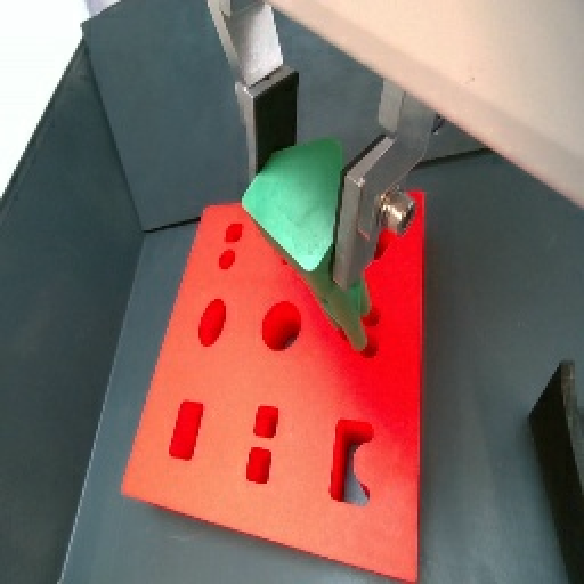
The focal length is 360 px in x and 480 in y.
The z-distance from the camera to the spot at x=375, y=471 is 24 cm.
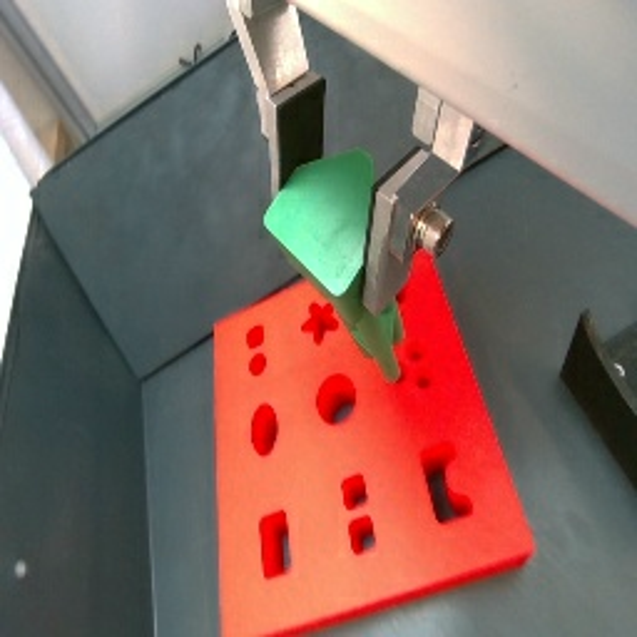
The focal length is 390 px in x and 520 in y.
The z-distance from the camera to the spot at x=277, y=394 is 36 cm.
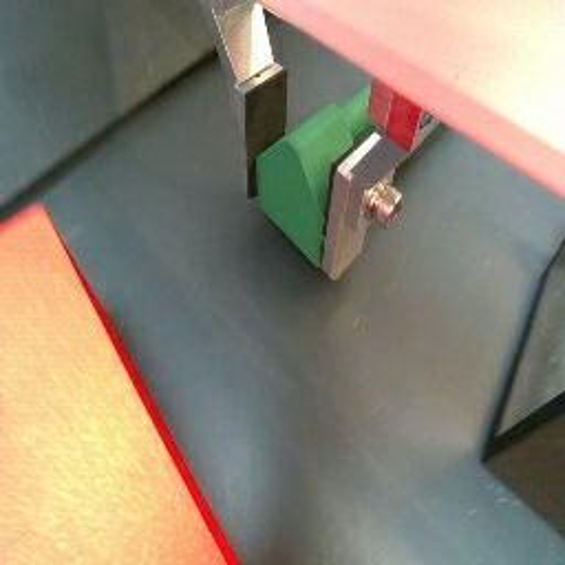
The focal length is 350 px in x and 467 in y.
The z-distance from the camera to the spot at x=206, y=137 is 19 cm.
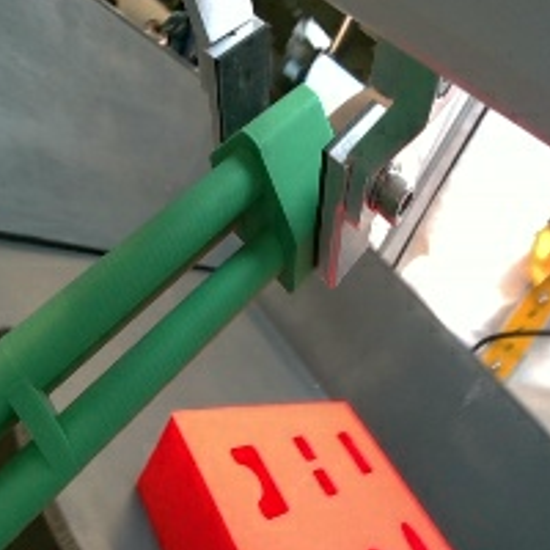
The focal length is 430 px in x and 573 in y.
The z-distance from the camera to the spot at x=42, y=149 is 38 cm.
